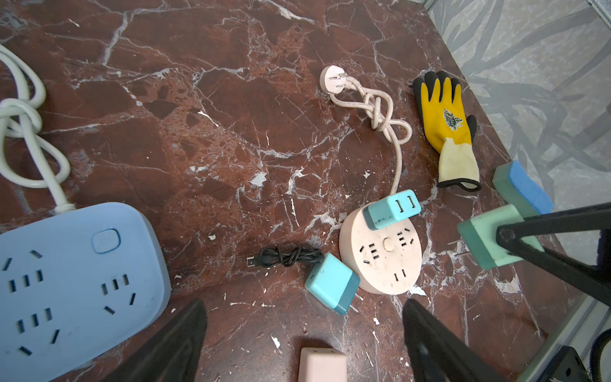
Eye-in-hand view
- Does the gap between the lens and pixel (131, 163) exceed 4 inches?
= Yes
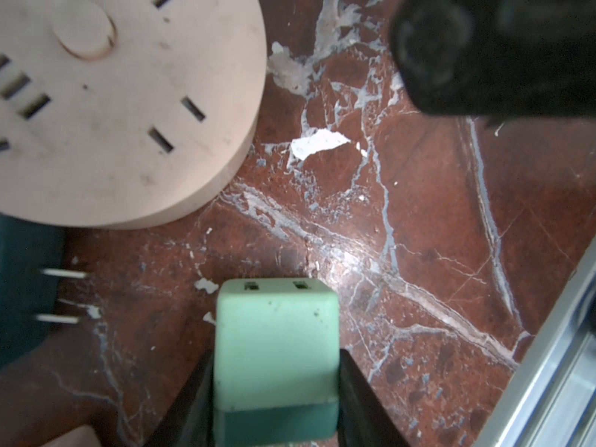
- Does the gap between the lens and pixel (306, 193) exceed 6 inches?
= No
